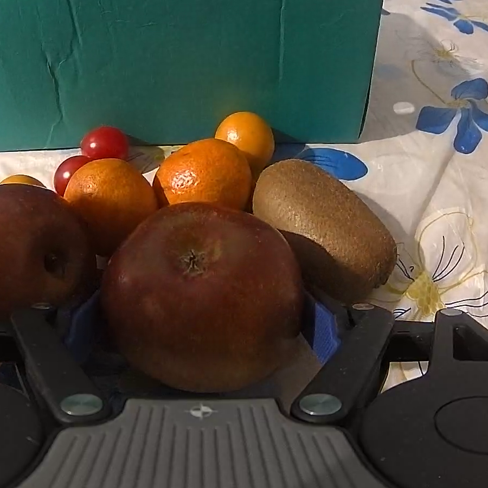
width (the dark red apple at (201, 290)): 2.3 inches
